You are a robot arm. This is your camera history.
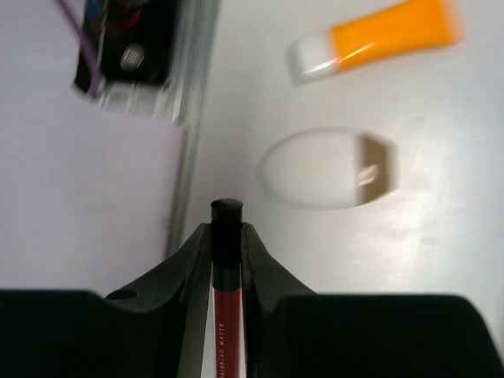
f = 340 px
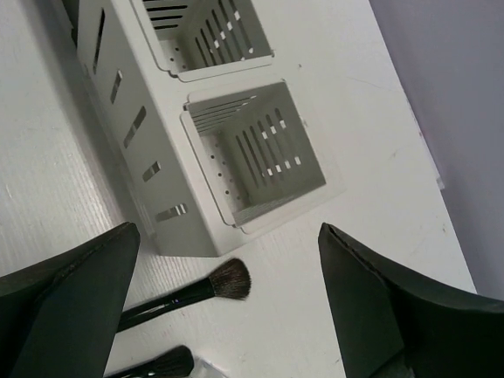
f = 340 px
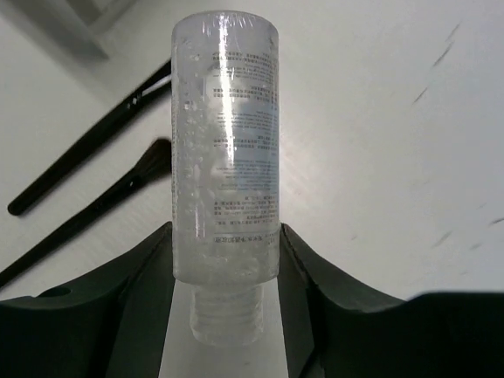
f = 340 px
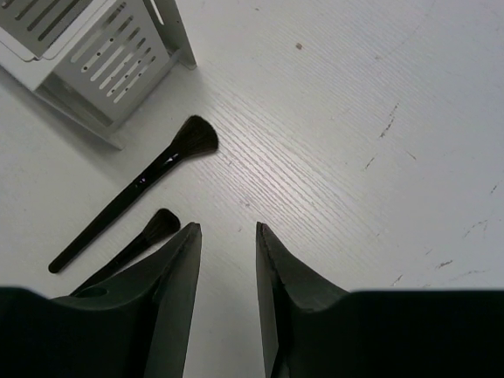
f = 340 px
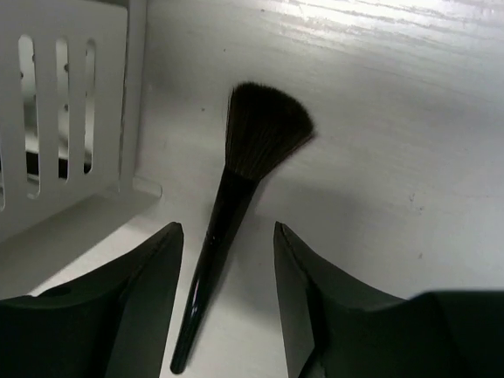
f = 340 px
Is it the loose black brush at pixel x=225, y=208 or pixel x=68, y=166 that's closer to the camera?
Pixel x=68, y=166
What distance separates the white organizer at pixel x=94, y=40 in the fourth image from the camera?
8.2 inches
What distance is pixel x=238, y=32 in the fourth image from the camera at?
12.9 inches
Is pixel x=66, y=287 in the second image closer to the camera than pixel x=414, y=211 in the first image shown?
Yes
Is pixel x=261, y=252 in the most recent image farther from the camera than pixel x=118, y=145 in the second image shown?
No
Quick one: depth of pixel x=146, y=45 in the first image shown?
11.8 inches
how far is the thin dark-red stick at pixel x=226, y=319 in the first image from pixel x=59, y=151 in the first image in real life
10.6 inches
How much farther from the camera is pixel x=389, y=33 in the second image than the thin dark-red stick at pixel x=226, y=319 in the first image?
13.9 inches
